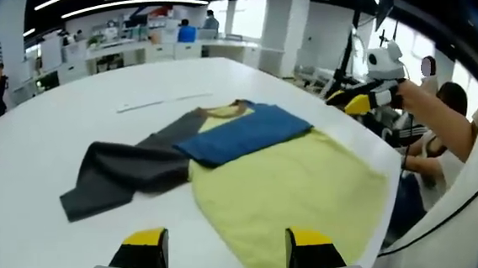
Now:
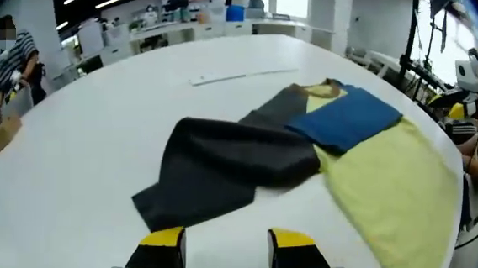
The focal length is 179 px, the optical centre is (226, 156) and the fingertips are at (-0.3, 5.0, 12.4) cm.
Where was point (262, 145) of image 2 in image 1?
[144, 161]
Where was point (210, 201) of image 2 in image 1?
[102, 200]
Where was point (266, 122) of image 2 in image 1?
[159, 142]
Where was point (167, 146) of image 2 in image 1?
[82, 162]
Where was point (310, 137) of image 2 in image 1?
[189, 153]
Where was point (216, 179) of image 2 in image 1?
[110, 185]
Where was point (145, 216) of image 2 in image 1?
[66, 211]
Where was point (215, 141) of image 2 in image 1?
[113, 159]
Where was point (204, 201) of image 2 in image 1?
[99, 199]
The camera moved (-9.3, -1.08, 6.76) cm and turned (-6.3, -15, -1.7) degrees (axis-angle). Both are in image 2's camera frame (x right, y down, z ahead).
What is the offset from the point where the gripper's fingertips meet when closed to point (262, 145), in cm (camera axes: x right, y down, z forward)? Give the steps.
Match in image 1: (144, 161)
Lens distortion: too large to triangulate
Depth by eye: about 19.7 cm
Right of the camera = (x - centre x) * depth / focal length = (262 - 226) * 19.7 / 179 = 4.0 cm
Down from the camera = (y - centre y) * depth / focal length = (145 - 156) * 19.7 / 179 = -1.2 cm
From the fingertips = (right, down, depth) - fingertips = (4.0, -1.2, 19.7) - (-0.3, 5.0, 12.4) = (4.3, -6.2, 7.3) cm
Would the fingertips close on that exact spot? no
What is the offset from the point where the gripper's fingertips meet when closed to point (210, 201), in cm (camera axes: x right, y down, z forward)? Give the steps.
Match in image 1: (102, 200)
Lens distortion: too large to triangulate
Depth by eye: about 16.1 cm
Right of the camera: about -1.5 cm
Down from the camera: about 4.2 cm
From the fingertips = (right, down, depth) - fingertips = (-1.5, 4.2, 16.1) - (-0.3, 5.0, 12.4) = (-1.2, -0.8, 3.7) cm
Would the fingertips close on that exact spot? no
